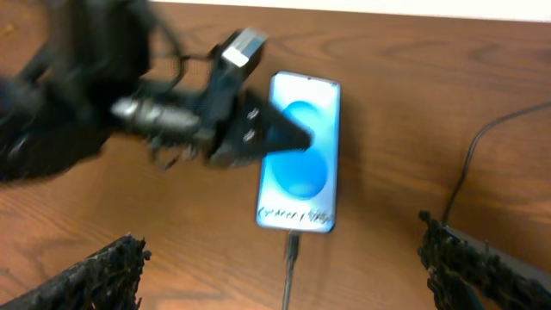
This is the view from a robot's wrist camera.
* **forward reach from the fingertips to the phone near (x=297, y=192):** 14.1 cm
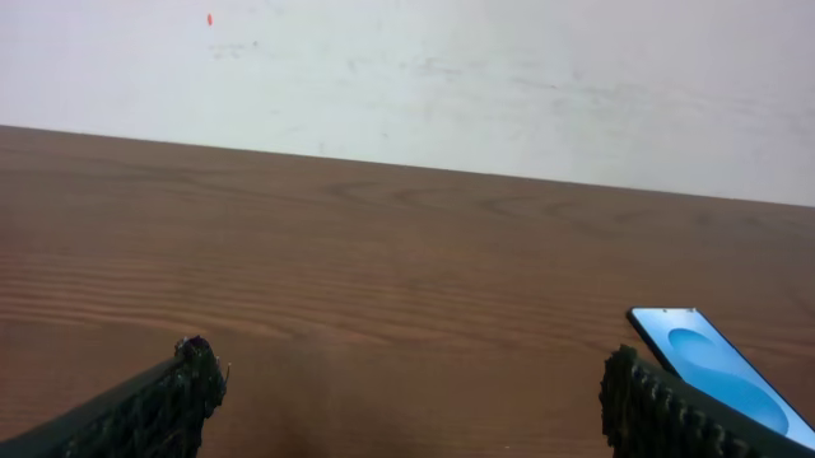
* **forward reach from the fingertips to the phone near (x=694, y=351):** 18.7 cm
